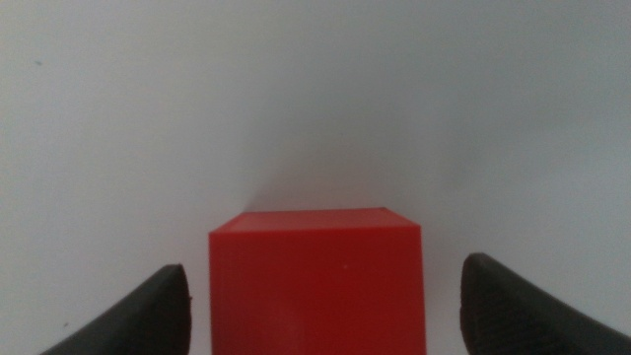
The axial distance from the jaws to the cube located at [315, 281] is 0.6 centimetres.
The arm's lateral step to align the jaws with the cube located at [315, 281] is 0.4 centimetres to the left.
